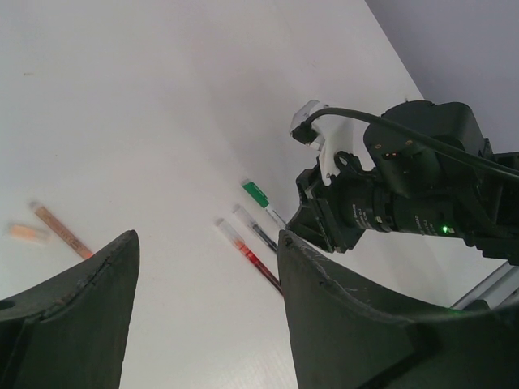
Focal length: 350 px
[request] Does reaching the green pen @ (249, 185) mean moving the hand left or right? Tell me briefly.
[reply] Hmm, right.
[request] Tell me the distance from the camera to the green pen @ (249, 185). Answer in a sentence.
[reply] It's about 0.478 meters away.
